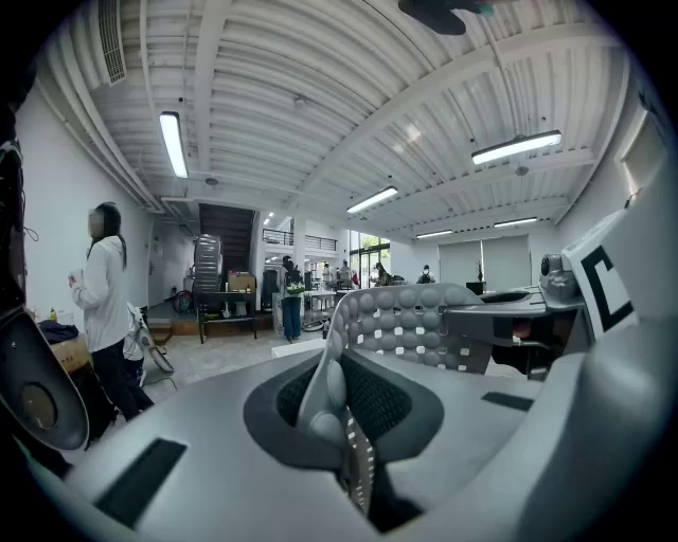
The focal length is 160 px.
[request] Estimate the camera's range to the surface at [260, 251].
[reply] 3.36 m
[request] So how far away from us is the surface at [442, 178] in this picture?
[reply] 2.30 m
[request] what depth is the surface at [254, 185] at
[reply] 2.65 m
[request] what is distance of the surface at [387, 163] to the camera
[reply] 2.12 m
[request] Which sits closer to the camera, the surface at [261, 241] or the surface at [200, 284], in this frame?
[reply] the surface at [200, 284]
[request] what depth is the surface at [428, 175] at
[reply] 2.28 m
[request] How far is the surface at [428, 175] located from the surface at [387, 163]?
[reply] 0.81 m
